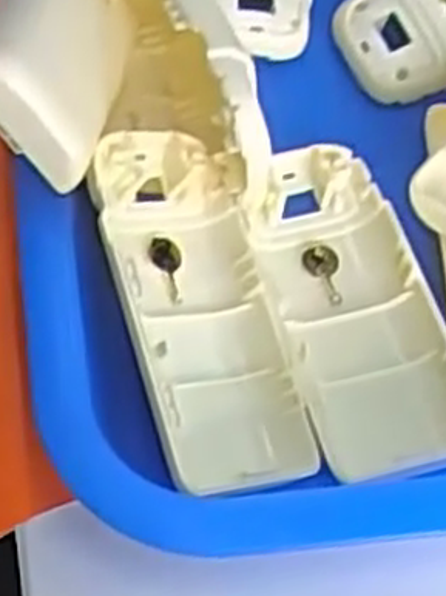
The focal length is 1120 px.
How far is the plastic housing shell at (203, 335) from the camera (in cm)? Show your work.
Opposite edges: (143, 130), (252, 489)
Physical size: about 10.4 cm
Apparent size = sqrt((252 - 143)^2 + (489 - 130)^2) = 375 px
Distance from the camera = focal length * physical size / apparent size = 1120 * 10.4 / 375 = 31.1 cm
